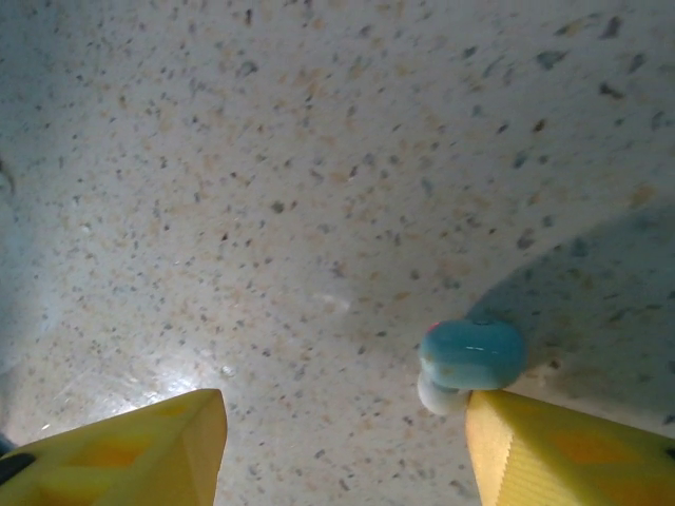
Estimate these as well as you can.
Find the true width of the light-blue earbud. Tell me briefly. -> That'd be about 0.6 inches.
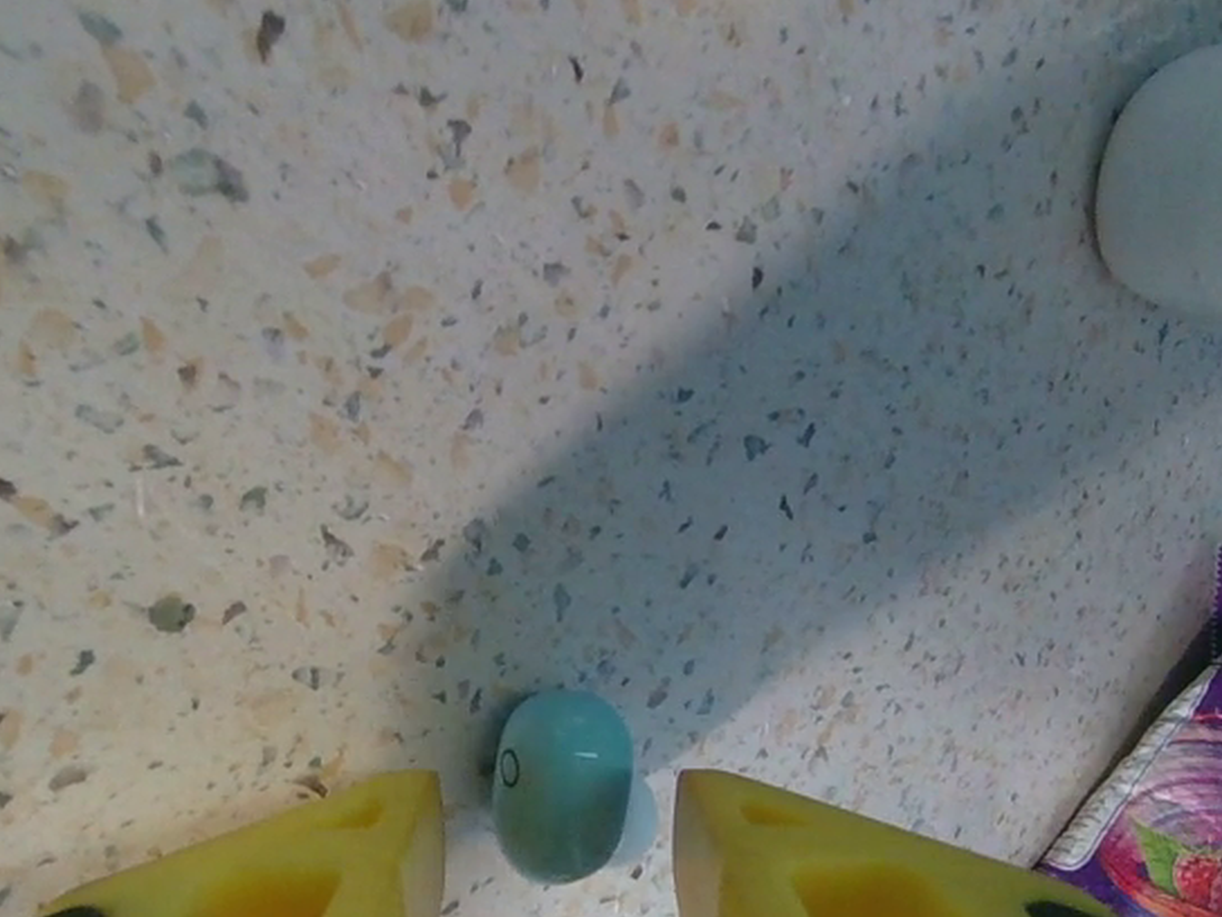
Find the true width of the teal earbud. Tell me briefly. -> That'd be about 0.6 inches.
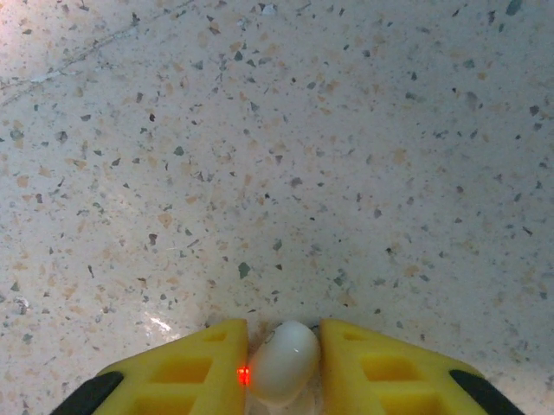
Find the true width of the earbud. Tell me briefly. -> That'd be about 0.6 inches.
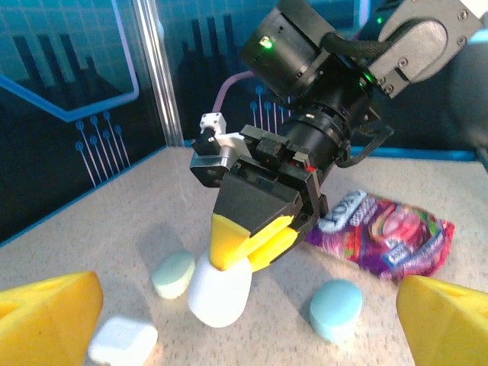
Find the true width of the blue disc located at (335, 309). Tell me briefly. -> That'd be about 1.7 inches.
